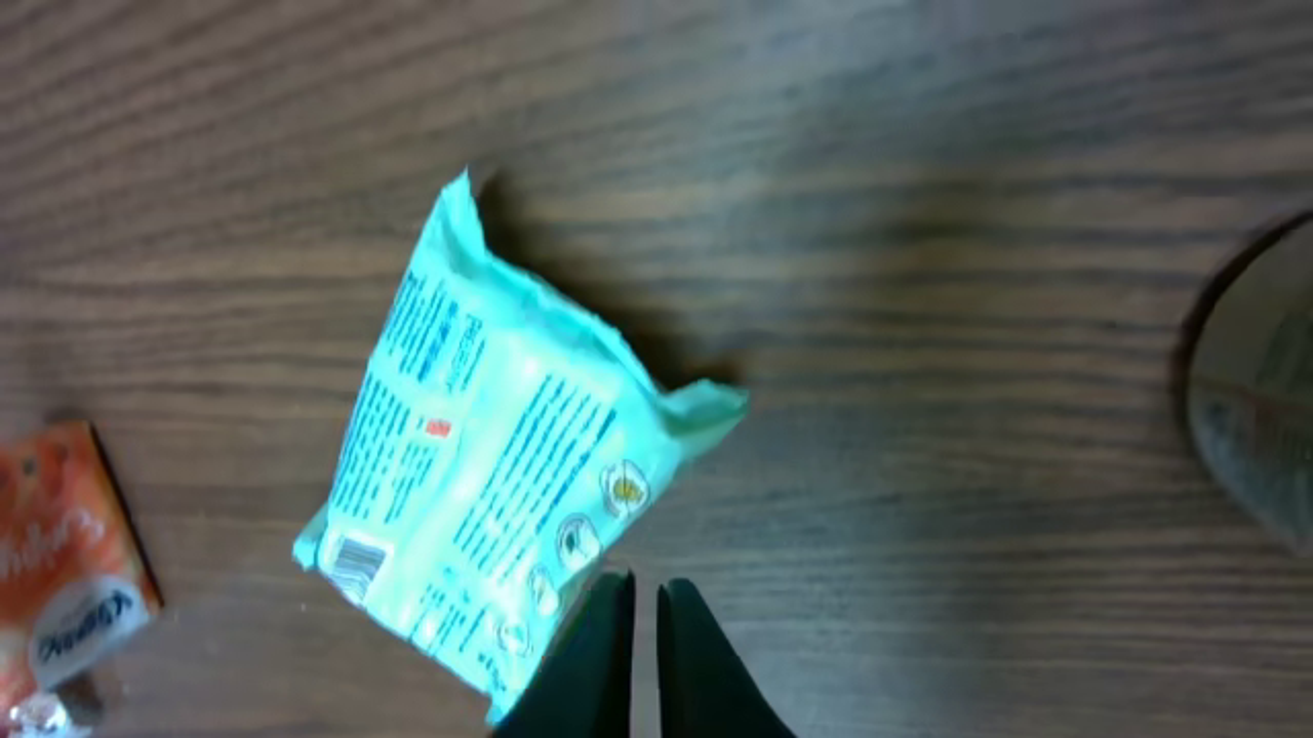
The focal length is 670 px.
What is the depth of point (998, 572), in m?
0.15
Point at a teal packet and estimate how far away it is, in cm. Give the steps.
Position in the image: (518, 443)
Endpoints: (369, 359), (605, 546)
Span in the image = √((605 - 369)² + (546 - 359)²) = 301 px
Real span ≈ 6.9 cm
Depth = focal length · real span / span in the image = 670 · 6.9 / 301 = 15.4 cm
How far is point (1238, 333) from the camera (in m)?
0.11
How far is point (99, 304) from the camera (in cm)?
20.0
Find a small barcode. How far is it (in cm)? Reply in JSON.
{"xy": [357, 562], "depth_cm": 17.1}
